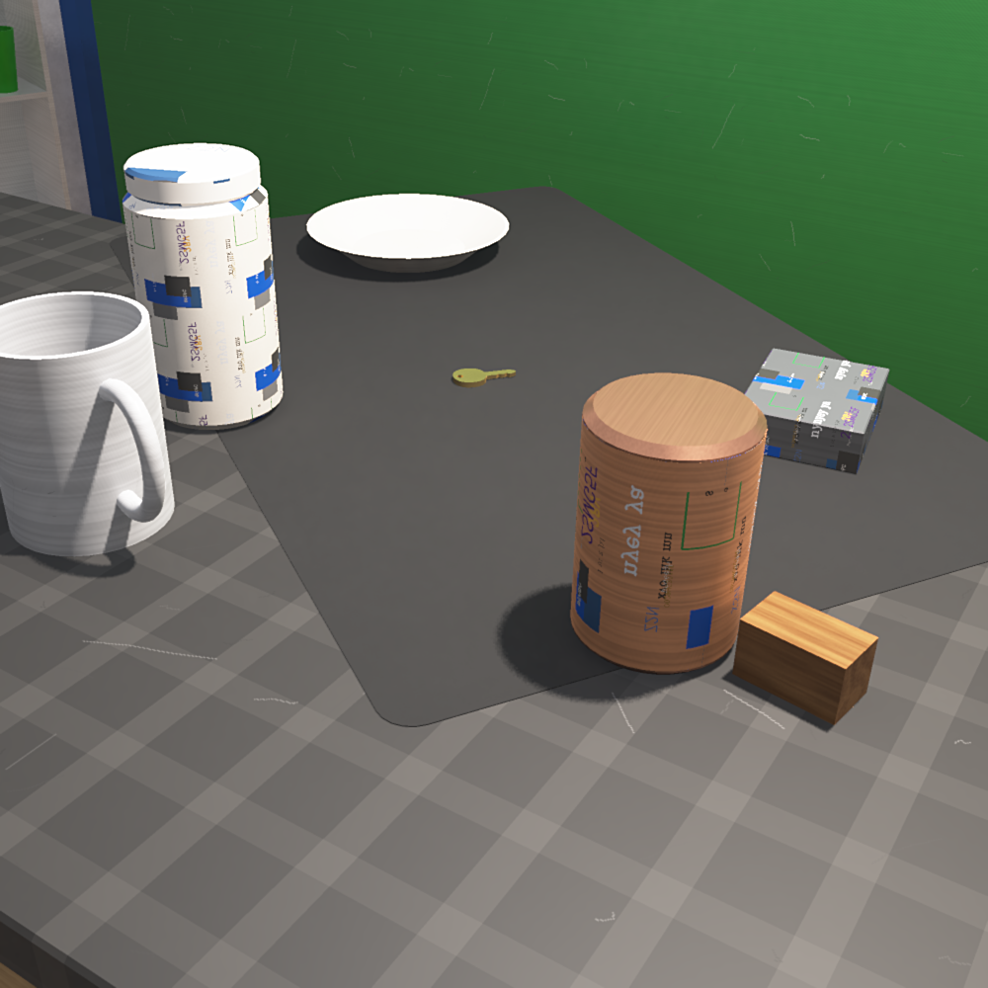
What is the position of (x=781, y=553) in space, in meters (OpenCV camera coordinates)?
(0.141, 0.029, 0.603)

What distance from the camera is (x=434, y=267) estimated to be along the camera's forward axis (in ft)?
3.050

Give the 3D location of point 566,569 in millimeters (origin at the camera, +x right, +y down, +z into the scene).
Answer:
(35, 36, 588)

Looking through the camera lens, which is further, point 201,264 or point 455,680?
point 201,264

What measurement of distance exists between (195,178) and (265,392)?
0.131 metres

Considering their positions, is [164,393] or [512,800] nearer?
[512,800]

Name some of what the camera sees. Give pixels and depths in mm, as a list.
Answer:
- jar [205,282]: 656 mm
- can [664,520]: 477 mm

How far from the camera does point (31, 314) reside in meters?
0.603

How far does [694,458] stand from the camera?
0.463 metres

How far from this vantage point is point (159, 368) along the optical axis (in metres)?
0.689

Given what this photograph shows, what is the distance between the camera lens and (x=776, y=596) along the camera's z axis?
1.713 ft

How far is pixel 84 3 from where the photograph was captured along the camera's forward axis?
3.211 m

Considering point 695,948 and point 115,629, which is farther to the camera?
point 115,629

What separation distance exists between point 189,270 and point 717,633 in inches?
13.41

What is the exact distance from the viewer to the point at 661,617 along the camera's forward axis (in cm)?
50.0

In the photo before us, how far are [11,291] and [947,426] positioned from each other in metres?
0.649

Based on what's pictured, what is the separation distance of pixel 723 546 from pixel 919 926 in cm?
15.5

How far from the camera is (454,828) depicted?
44.3 centimetres
